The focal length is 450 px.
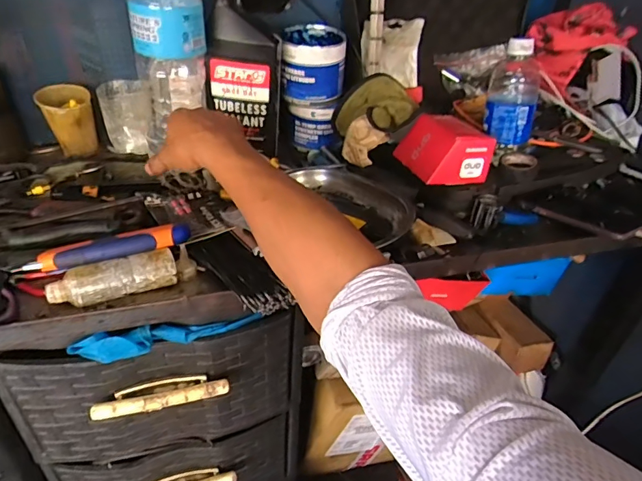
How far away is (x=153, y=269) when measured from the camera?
1.469 ft

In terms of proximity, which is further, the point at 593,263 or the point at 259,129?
the point at 593,263

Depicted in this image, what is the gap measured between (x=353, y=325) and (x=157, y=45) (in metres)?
0.443

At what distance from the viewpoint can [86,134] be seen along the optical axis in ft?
2.177

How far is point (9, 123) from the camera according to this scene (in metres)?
0.629

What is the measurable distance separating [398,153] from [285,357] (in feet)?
1.044

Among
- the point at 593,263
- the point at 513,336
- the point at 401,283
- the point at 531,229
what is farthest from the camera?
the point at 513,336

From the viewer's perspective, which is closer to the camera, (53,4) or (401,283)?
(401,283)

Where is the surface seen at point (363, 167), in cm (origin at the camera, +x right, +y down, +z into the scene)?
(6.2, -10.5, 65.1)

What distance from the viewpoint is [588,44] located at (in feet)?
2.399

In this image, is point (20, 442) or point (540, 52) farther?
point (540, 52)

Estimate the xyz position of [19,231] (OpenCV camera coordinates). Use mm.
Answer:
(-328, -10, 495)

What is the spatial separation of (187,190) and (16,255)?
218mm

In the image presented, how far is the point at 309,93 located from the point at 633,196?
1.668 feet

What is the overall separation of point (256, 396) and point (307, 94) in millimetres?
435

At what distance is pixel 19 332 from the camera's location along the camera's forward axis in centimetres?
40.1

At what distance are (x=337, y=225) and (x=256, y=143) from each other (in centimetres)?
36.2

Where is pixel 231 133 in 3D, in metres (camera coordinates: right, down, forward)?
(-0.096, -0.115, 0.489)

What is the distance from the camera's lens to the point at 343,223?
1.237 feet

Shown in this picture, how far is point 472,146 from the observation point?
55.2cm

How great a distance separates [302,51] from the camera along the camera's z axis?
0.641 metres

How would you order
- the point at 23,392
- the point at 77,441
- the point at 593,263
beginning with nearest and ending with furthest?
the point at 23,392 < the point at 77,441 < the point at 593,263

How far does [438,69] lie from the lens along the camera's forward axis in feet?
2.603
